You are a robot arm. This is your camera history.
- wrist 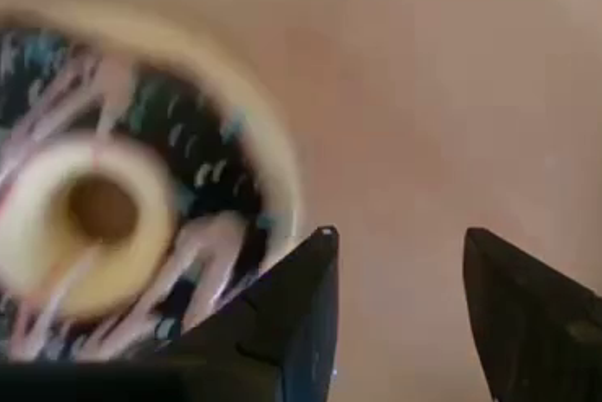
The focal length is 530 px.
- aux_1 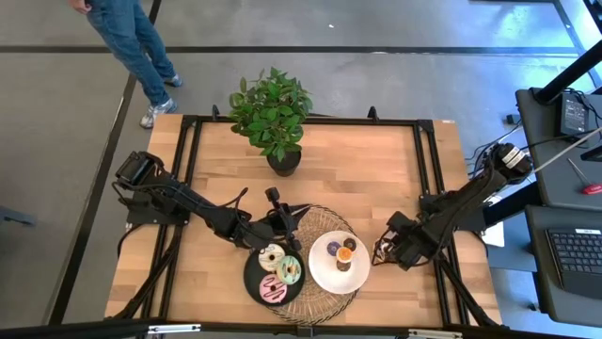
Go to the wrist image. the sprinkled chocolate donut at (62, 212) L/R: left
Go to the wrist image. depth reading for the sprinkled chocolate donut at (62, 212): 10.1cm
